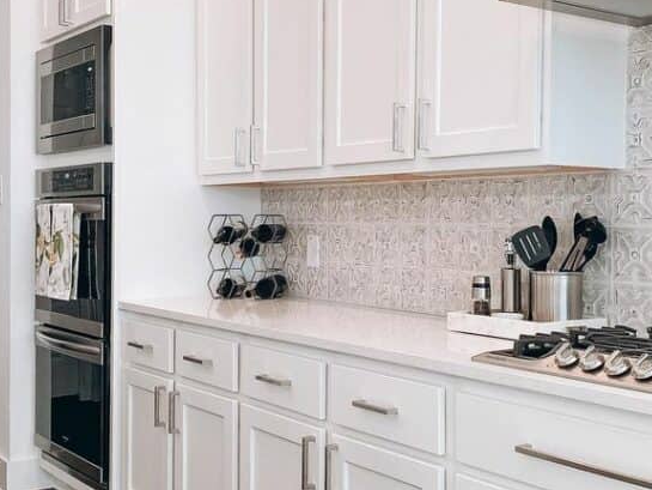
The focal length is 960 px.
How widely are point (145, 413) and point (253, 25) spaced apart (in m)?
1.40

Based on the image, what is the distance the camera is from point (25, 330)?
4.14 meters

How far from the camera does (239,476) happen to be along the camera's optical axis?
2791 mm

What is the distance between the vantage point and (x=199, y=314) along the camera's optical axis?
304cm

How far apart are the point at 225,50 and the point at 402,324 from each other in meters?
1.34

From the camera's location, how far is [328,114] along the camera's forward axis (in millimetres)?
2950

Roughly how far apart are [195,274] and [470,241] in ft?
4.25

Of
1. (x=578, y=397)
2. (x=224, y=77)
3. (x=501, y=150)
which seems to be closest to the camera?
(x=578, y=397)

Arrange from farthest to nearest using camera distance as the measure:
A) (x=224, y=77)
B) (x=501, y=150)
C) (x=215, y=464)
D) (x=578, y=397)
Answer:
(x=224, y=77) → (x=215, y=464) → (x=501, y=150) → (x=578, y=397)

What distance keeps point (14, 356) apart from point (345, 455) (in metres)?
2.23

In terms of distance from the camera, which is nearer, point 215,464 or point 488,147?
point 488,147

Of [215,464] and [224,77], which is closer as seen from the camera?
[215,464]

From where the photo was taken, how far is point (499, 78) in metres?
2.33

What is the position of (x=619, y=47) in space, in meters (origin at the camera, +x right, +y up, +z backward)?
(0.74, 0.50, -2.38)

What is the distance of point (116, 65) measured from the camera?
11.6 ft

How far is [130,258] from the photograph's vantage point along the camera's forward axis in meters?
3.58

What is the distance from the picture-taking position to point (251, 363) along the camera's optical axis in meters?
2.74

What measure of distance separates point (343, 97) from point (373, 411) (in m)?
1.04

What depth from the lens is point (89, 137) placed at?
3632mm

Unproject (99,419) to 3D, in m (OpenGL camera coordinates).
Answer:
(-0.83, -0.64, -3.55)

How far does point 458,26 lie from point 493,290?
813 millimetres

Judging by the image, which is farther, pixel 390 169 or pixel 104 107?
pixel 104 107

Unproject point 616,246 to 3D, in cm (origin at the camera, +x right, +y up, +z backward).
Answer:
(74, 0, -241)
